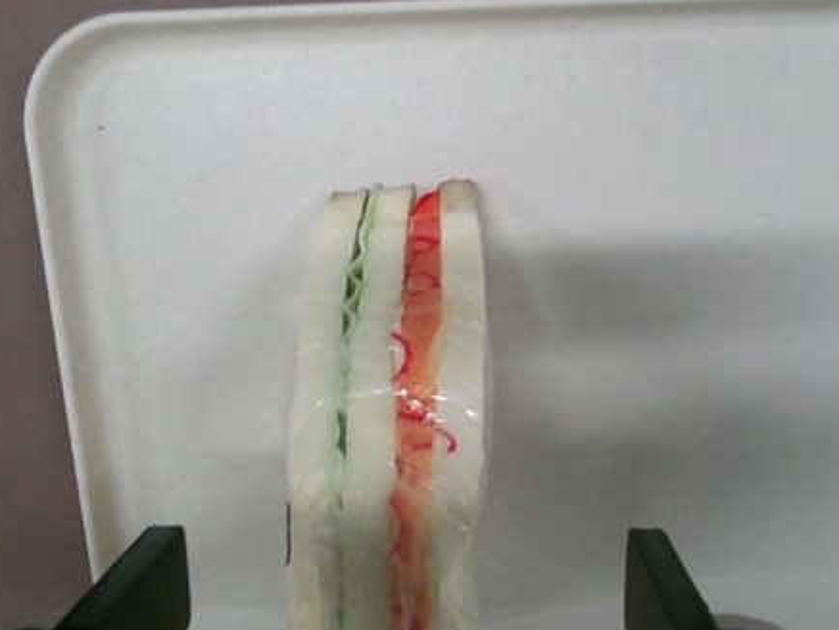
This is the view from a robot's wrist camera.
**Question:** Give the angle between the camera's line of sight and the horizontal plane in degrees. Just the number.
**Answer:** 77

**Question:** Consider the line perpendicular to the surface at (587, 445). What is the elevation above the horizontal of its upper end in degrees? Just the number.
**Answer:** 89

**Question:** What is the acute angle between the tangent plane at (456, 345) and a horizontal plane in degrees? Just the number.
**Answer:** 47

